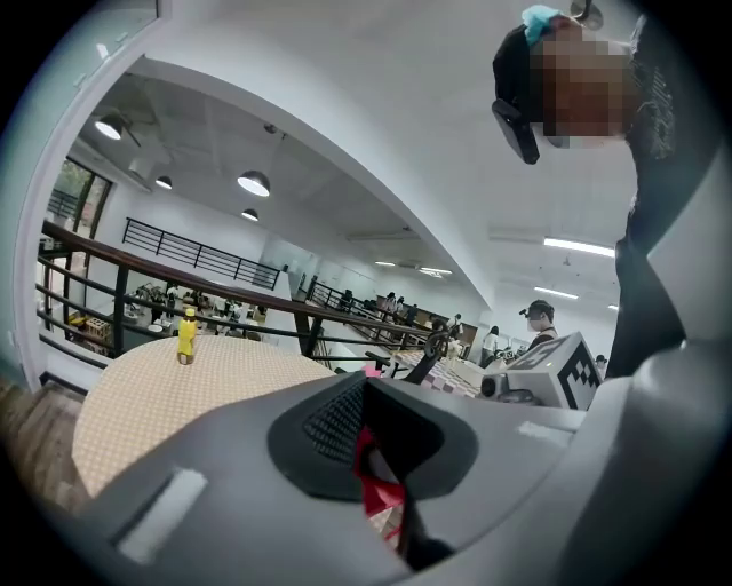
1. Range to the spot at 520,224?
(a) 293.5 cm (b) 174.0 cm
(a) 293.5 cm
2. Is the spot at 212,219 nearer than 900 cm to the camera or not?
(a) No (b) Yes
(b) Yes
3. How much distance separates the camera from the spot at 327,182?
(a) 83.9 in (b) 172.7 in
(b) 172.7 in
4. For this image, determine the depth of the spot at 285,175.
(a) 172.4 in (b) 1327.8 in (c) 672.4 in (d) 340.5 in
(a) 172.4 in
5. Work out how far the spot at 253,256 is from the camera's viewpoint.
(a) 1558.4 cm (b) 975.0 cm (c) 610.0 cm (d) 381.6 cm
(c) 610.0 cm
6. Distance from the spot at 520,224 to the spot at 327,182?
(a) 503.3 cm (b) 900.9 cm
(a) 503.3 cm
